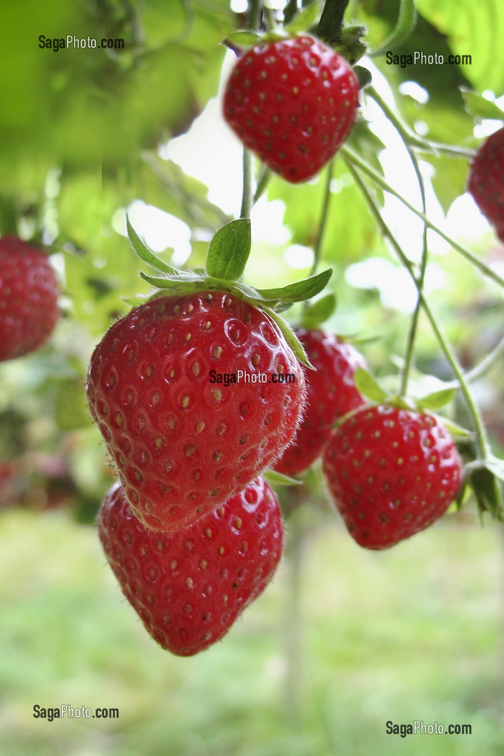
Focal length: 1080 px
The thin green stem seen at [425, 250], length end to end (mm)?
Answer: 65 millimeters.
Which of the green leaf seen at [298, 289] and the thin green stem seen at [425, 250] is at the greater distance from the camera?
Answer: The thin green stem.
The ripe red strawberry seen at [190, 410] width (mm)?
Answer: 34 millimeters.
